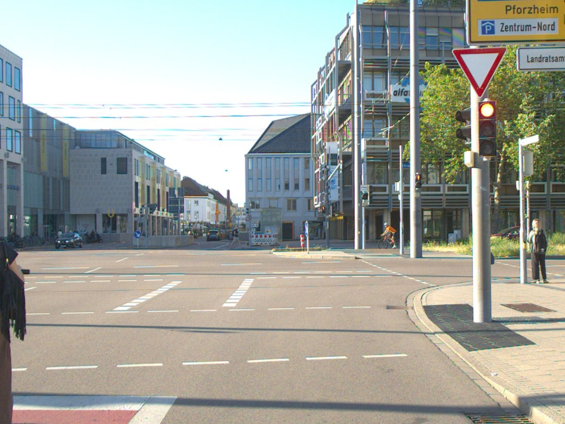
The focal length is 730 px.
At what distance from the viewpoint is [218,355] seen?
27.8ft

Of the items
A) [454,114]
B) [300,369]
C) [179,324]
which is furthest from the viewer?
[454,114]

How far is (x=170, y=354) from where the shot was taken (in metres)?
8.52

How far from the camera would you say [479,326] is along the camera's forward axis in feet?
35.0

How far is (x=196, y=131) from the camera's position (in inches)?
1334

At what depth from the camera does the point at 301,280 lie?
19.5m

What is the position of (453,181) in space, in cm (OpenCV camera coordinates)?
(1478, -251, 6218)

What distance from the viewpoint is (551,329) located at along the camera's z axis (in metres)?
9.99

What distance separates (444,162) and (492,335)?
5889cm

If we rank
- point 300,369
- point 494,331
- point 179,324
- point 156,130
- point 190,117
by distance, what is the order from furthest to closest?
point 190,117 → point 156,130 → point 179,324 → point 494,331 → point 300,369

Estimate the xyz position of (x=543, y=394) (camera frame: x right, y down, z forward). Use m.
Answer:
(2.27, 1.52, 6.20)

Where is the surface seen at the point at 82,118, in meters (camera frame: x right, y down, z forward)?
(-9.86, -4.41, 36.73)

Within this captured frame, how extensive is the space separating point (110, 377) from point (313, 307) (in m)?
6.35

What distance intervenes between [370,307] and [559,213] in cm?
6323

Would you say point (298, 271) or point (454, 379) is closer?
point (454, 379)

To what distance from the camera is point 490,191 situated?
66.6m

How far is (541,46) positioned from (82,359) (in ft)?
25.9

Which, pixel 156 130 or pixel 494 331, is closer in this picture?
pixel 494 331

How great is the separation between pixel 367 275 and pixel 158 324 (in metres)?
10.9

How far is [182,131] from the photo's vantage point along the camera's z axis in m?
34.0

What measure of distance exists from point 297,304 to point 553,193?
5902cm

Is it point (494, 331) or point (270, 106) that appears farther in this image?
point (270, 106)

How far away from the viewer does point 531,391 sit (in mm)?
6402
